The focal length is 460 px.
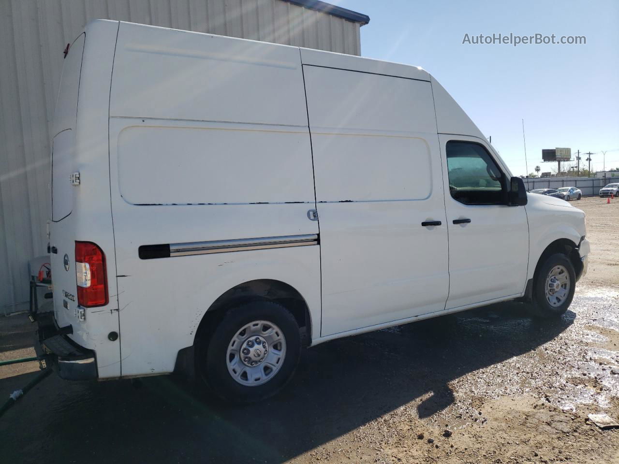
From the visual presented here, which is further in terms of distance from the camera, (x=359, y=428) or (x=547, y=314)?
(x=547, y=314)

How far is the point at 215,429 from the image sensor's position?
3227 millimetres

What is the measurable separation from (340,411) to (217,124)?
7.65 ft

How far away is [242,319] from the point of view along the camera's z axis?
3371mm

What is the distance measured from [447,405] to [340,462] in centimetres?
110

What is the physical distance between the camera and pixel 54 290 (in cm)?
368

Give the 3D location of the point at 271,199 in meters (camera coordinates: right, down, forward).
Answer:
(-0.29, -0.25, 3.55)

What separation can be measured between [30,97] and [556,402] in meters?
7.34

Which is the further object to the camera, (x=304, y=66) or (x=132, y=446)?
(x=304, y=66)

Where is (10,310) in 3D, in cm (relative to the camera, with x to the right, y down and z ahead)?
(-417, 110, 645)

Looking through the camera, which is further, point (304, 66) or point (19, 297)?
point (19, 297)

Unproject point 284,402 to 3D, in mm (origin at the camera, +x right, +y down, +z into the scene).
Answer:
(-196, 1349, 3645)

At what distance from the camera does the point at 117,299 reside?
3.00 m

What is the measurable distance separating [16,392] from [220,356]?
1.51 metres

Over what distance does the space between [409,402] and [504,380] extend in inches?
37.4

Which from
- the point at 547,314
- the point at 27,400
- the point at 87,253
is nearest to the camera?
the point at 87,253

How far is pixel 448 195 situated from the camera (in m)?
4.53

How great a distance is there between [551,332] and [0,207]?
723 centimetres

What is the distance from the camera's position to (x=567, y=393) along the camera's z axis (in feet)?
12.0

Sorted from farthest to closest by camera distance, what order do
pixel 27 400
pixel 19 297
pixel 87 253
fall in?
pixel 19 297 > pixel 27 400 > pixel 87 253

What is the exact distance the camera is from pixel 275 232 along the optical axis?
138 inches

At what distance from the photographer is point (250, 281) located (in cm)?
346

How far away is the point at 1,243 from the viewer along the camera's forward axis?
6383 mm
